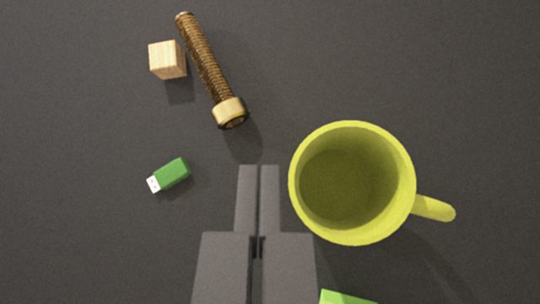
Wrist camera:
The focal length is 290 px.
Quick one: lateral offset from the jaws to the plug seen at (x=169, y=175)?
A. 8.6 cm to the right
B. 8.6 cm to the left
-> B.
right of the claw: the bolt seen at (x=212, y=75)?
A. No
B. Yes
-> A.
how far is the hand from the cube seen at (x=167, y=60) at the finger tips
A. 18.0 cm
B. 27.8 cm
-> A.
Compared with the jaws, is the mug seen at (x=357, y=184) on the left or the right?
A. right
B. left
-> A.
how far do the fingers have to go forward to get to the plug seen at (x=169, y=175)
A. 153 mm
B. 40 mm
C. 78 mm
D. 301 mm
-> C.
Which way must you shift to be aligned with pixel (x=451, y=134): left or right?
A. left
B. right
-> B.
